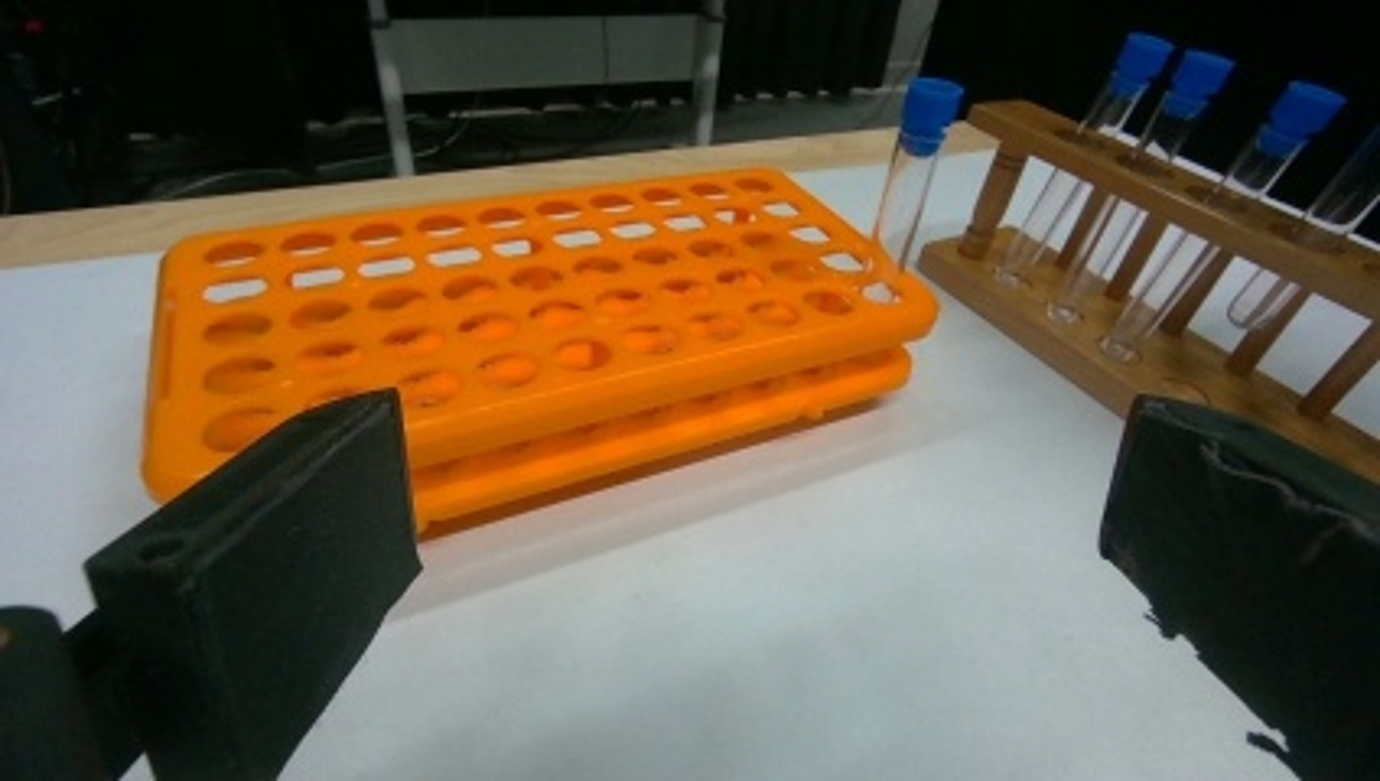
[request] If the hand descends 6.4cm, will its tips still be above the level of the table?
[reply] yes
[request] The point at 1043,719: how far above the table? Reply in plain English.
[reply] Its height is 0.0cm.
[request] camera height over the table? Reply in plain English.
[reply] The camera is at 17.9cm.
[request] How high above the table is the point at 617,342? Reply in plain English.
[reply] It's 4.8cm up.
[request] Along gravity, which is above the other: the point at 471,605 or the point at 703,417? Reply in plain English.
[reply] It's the point at 703,417.
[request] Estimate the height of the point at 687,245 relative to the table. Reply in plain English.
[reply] It's 4.8cm up.
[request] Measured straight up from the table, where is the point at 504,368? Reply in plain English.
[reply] Its height is 4.6cm.
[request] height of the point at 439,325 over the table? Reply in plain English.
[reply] Its height is 4.8cm.
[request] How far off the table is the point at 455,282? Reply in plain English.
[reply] It's 4.7cm up.
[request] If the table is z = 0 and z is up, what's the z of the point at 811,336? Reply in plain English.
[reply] Its height is 4.7cm.
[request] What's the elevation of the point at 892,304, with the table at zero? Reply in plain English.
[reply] It's 4.8cm up.
